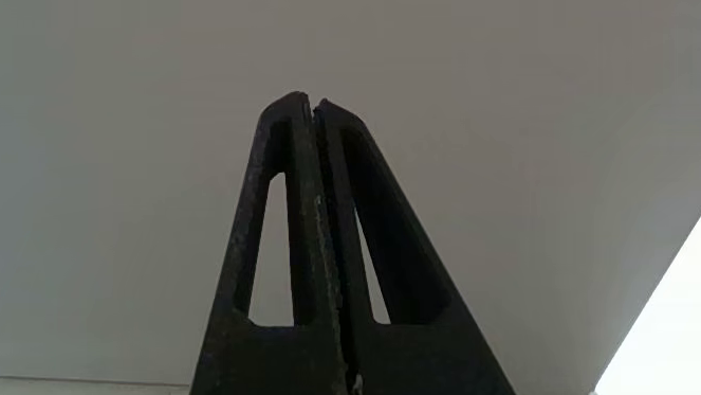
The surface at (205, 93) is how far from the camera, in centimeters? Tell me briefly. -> The surface at (205, 93) is at a depth of 54.0 cm.
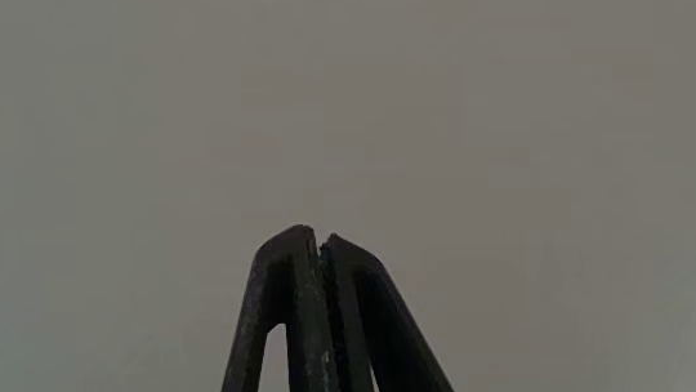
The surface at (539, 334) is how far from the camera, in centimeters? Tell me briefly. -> The surface at (539, 334) is at a depth of 62.5 cm.
